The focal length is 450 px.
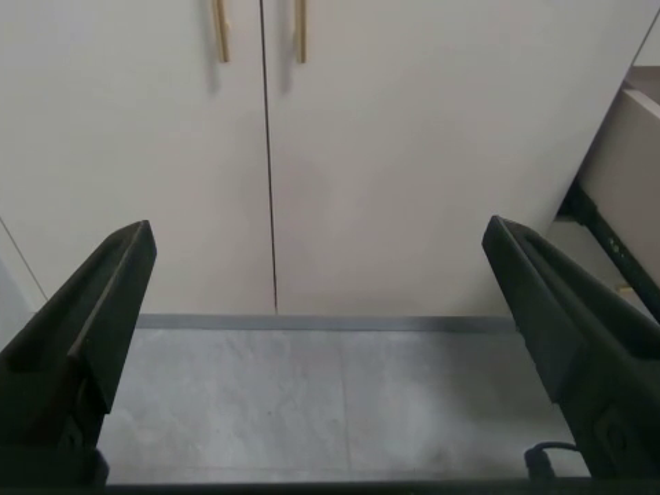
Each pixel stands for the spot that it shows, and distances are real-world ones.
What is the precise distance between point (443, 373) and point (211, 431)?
1.485ft

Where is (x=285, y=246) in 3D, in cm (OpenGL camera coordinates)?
(-7.3, 0.1, -69.7)

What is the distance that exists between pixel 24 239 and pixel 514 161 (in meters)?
0.743

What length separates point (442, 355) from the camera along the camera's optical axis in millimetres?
904

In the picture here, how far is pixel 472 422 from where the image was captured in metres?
0.814

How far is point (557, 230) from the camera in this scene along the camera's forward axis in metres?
0.694

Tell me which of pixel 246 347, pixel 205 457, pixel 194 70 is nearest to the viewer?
pixel 194 70

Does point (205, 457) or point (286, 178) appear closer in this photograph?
point (286, 178)

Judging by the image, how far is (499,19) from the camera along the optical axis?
1.586 feet

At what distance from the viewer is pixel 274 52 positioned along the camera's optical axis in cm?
49.0

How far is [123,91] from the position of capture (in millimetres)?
506

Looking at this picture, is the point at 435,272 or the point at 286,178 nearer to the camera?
the point at 286,178

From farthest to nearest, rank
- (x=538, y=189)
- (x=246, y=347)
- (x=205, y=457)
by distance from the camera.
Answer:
(x=246, y=347) > (x=205, y=457) > (x=538, y=189)

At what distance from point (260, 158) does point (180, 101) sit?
0.123 m

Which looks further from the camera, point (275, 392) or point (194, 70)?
point (275, 392)

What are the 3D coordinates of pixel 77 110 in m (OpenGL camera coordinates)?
(-0.313, 0.170, -0.518)

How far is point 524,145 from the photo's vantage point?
1.951 ft

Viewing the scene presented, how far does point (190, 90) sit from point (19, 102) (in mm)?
216

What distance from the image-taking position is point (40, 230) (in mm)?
648

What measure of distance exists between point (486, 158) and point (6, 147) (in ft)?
2.100

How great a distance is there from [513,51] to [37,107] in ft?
1.858

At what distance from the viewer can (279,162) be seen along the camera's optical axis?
59.1 cm

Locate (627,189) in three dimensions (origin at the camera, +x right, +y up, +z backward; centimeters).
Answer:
(36.6, 7.2, -57.5)
